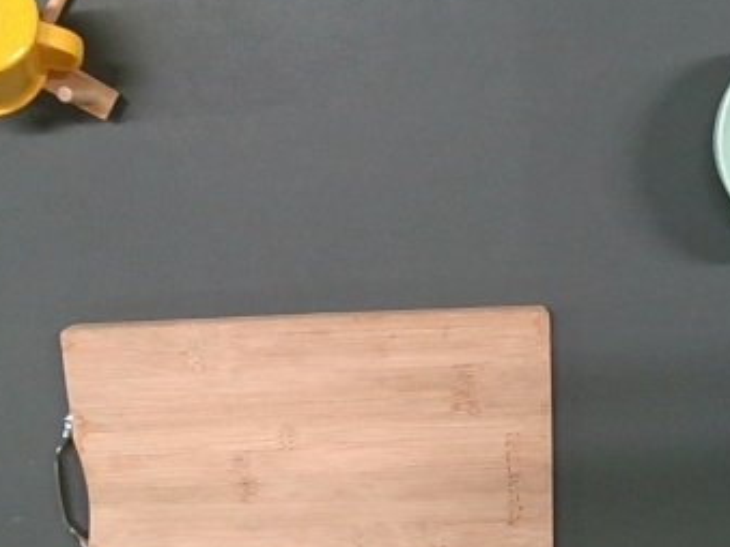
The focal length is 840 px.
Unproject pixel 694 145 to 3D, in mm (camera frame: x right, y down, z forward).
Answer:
(217, -84, 541)

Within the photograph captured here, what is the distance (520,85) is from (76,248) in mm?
318

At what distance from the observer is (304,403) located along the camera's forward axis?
573mm

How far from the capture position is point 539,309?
550mm

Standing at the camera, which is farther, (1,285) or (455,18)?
(1,285)

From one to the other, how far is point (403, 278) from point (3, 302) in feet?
0.915

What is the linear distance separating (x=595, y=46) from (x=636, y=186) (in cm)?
9.5

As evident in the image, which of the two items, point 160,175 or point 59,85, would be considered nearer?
point 59,85

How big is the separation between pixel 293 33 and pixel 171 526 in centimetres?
35.1

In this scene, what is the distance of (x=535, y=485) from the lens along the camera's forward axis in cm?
57.1

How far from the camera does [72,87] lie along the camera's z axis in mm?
526

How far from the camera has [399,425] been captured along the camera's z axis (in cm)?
57.1

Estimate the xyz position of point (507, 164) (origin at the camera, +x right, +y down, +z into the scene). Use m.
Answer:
(0.094, -0.071, 0.551)

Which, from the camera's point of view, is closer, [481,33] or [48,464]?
[481,33]

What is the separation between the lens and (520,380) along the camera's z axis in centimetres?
55.8

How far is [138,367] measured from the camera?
0.579 meters

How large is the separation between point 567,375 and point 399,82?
0.228 metres

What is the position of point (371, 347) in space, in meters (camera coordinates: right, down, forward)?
(0.005, 0.050, 0.564)

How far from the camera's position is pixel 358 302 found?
571mm

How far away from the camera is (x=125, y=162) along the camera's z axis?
56.9cm

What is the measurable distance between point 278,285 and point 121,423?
0.147m
